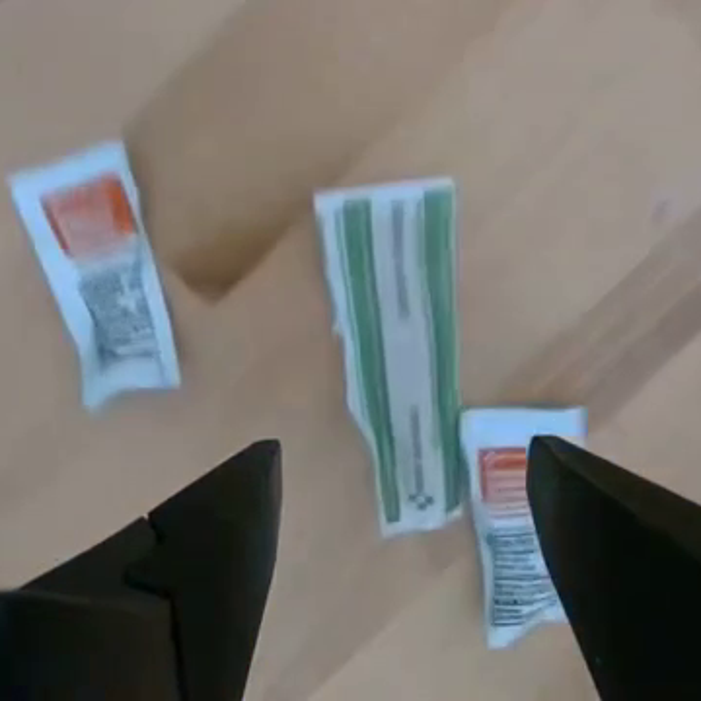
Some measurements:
If the picture were mirrored horizontally, on which side of the red-marked packet seen at (x=513, y=511) would the green strip show up, left or right?
Right

Copying the photo's arrangement of the green strip and the red-marked packet seen at (x=513, y=511) onto a shelf, which side would the green strip occupy, left or right?
Left

Suppose a haze effect is added that grows stronger toward the bottom of the picture; which of the green strip or the red-marked packet seen at (x=513, y=511) looks hazier?
The red-marked packet

